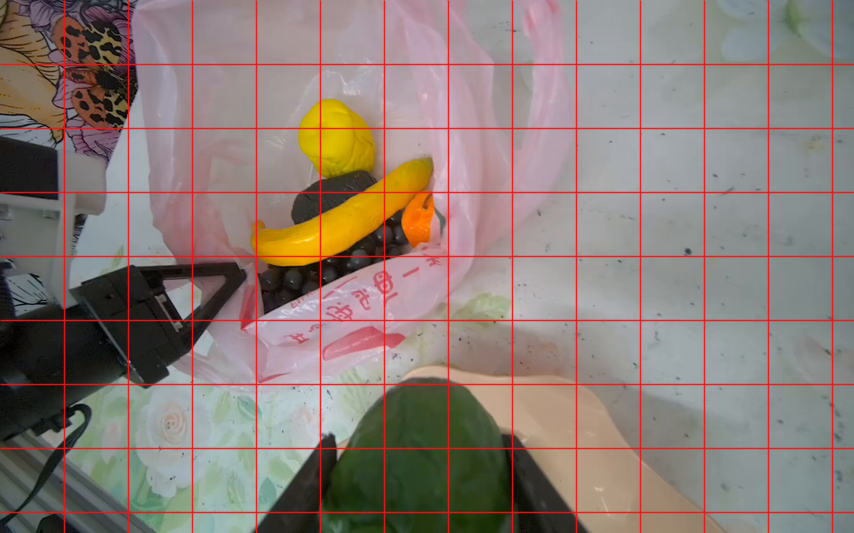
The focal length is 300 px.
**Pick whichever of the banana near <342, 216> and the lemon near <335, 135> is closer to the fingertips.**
The banana

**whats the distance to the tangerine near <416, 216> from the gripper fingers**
0.190 meters

